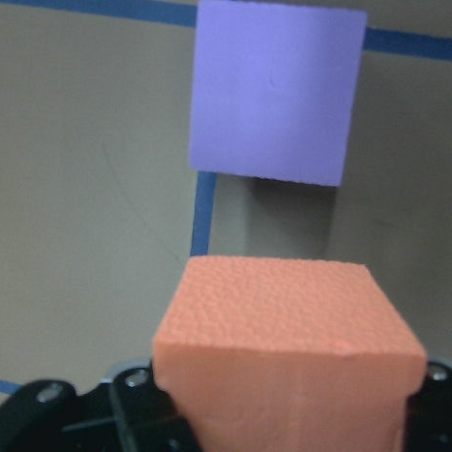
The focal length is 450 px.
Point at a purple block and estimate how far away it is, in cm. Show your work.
Location: (274, 89)
Edges: (192, 84), (354, 99)
Apparent size = sqrt((354 - 192)**2 + (99 - 84)**2) = 163 px
True size ~ 5.9 cm
Depth = focal length * true size / apparent size = 450 * 5.9 / 163 = 16.3 cm
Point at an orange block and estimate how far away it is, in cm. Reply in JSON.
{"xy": [288, 355], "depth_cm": 9.9}
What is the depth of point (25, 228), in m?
0.270
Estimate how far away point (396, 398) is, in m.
0.102
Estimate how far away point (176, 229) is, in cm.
25.6
